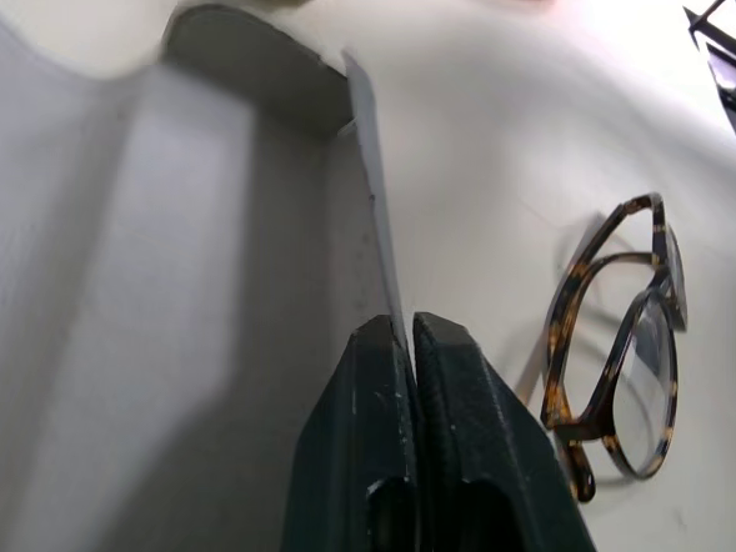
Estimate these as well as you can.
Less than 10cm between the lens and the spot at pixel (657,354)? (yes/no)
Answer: No.
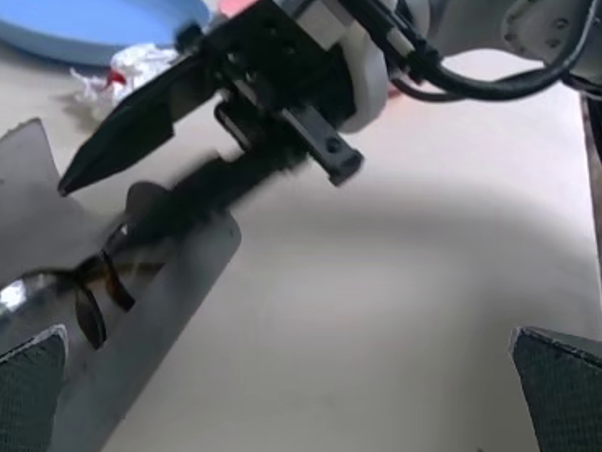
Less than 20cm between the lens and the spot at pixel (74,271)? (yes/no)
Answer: No.
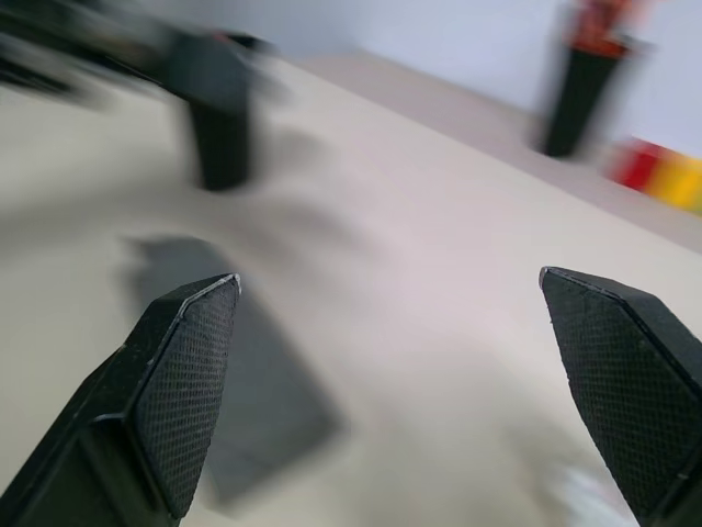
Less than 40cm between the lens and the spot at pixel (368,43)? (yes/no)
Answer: No.
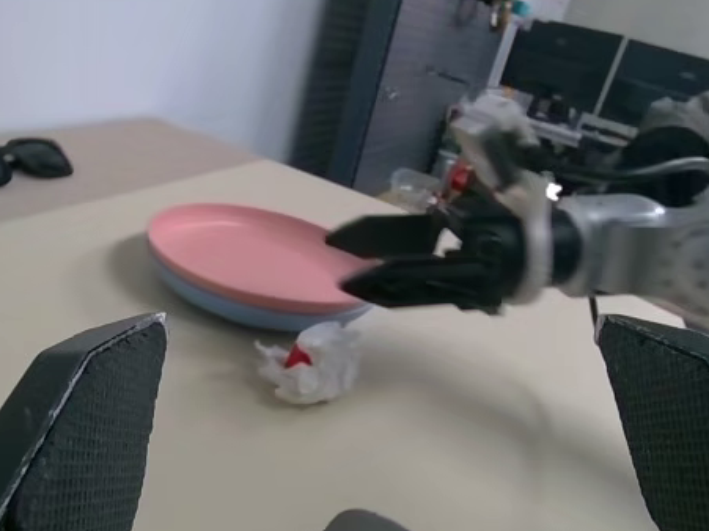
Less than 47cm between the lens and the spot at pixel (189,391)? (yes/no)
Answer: Yes.
